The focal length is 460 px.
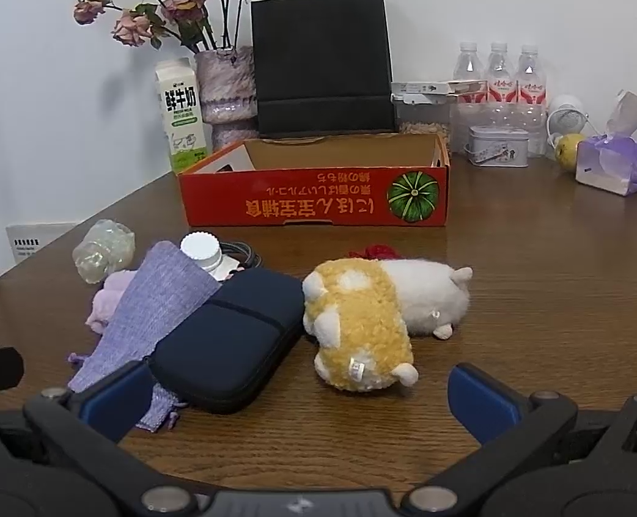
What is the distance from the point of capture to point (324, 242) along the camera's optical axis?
495 mm

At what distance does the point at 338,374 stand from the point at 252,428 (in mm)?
60

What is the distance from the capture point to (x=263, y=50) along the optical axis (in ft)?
2.601

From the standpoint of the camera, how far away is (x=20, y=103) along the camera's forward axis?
106.6cm

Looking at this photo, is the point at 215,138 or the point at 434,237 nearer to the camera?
the point at 434,237

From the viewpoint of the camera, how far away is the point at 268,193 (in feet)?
1.751

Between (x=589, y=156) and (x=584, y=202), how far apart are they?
4.41 inches

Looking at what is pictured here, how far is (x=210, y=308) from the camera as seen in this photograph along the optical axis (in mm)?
314

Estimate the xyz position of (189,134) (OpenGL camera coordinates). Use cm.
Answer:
(-25.3, 24.4, -84.6)

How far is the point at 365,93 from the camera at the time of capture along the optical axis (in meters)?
0.780

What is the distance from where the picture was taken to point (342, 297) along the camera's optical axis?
0.933ft

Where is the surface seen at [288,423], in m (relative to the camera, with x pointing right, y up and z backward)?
(-0.017, -0.097, -0.256)

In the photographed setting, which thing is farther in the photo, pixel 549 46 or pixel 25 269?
pixel 549 46

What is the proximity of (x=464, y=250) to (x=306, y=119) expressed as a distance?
1.588 ft

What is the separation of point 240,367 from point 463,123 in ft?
2.321

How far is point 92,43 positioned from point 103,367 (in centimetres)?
100.5

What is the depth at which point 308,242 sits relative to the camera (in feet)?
1.636

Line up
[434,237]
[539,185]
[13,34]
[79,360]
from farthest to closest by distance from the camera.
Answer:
[13,34] > [539,185] > [434,237] > [79,360]

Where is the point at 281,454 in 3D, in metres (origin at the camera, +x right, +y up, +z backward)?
(-0.020, -0.107, -0.232)

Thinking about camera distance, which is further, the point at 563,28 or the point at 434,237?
the point at 563,28

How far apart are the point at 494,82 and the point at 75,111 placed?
40.21 inches

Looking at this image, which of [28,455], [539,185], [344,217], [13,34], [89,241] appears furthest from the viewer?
[13,34]

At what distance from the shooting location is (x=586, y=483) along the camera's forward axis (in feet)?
0.176
